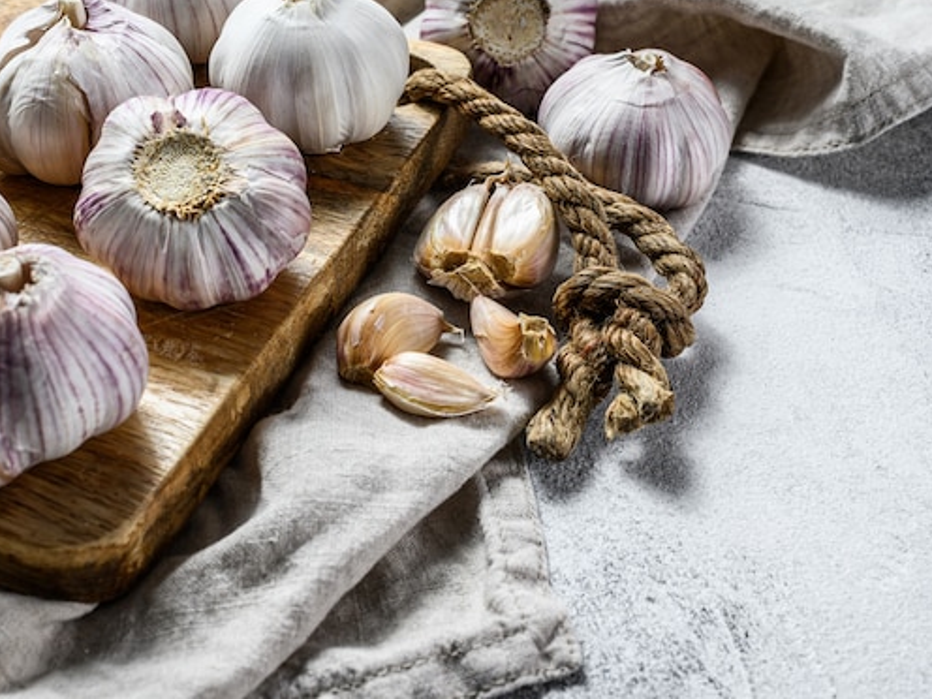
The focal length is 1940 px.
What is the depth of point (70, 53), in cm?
51.2
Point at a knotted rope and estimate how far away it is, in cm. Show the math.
Pixel: (598, 284)
Endpoints: (466, 77), (654, 419)
Size in pixels = √((654 − 466)² + (419 − 77)²) = 390 px
Real size ≈ 10.5 cm
Distance from the camera = focal length × real size ÷ size in pixels = 1940 × 10.5 ÷ 390 = 52.2 cm
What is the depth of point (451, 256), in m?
0.535
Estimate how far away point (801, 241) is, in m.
0.582
